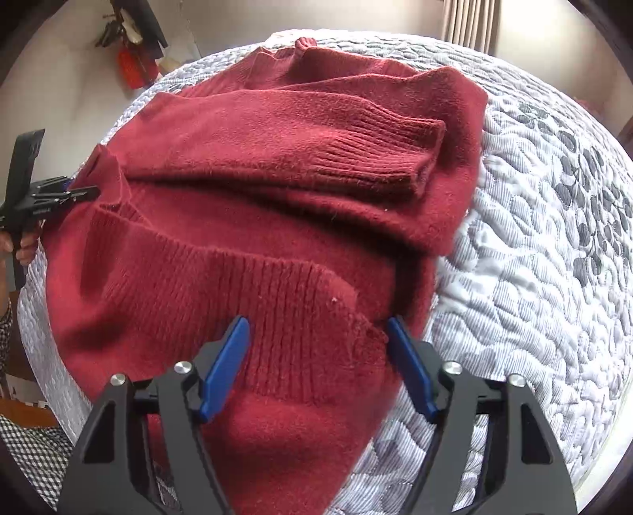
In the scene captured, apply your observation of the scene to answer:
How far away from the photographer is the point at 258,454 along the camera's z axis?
0.280ft

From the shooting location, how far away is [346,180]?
135 mm

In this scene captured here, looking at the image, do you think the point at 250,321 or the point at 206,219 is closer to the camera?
the point at 250,321

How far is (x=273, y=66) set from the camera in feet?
0.78

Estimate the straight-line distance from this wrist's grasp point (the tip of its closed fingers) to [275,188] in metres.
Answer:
0.09

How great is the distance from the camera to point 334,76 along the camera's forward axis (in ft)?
0.62

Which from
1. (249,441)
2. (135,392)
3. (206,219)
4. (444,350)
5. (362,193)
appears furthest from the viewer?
(206,219)

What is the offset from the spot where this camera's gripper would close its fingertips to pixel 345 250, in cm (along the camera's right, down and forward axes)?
(1.4, -4.2, 0.1)

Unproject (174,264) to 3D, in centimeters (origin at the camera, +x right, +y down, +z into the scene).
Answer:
(-8.9, 0.2, 13.2)

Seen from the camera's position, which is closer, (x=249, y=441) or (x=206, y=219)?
(x=249, y=441)

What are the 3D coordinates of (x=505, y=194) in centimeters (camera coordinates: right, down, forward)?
(13.0, -4.6, 12.7)

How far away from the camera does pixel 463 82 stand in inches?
4.97

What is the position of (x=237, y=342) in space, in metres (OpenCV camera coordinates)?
(-0.035, 0.035, 0.097)

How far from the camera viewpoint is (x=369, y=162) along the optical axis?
0.447ft

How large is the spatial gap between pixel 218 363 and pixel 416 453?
0.11m

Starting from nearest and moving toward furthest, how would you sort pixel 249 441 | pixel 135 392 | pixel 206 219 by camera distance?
1. pixel 135 392
2. pixel 249 441
3. pixel 206 219

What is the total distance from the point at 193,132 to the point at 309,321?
213mm

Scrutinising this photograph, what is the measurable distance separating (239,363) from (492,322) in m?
0.13

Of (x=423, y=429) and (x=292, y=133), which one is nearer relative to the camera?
(x=423, y=429)

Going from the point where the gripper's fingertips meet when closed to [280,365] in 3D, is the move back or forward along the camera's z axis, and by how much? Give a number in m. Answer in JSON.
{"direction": "back", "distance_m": 0.023}

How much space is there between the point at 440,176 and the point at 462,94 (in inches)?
3.09

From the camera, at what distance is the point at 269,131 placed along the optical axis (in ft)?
0.56

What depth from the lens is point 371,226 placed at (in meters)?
0.12

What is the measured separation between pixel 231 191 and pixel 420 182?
0.424 feet

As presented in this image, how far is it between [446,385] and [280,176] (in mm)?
138

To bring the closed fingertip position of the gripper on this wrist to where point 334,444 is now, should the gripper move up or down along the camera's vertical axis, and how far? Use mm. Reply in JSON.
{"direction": "down", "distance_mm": 47}

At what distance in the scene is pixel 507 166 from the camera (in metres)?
0.13
